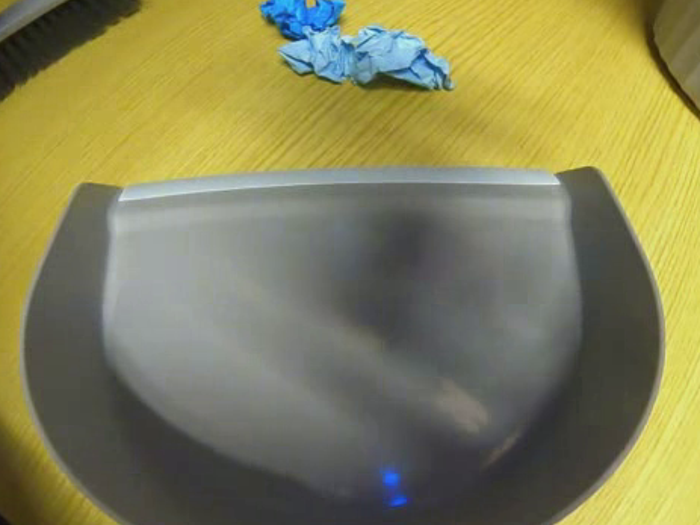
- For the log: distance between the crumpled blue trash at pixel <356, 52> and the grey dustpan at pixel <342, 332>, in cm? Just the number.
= 15.7
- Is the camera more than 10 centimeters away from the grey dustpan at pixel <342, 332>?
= Yes.
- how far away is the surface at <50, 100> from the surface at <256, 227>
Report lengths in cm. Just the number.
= 17.8
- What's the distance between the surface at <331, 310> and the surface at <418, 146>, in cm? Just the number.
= 10.3
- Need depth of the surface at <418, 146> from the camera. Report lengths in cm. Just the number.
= 22.4
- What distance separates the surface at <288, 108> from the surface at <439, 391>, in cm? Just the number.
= 16.6
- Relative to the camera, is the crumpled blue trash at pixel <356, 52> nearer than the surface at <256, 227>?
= No.
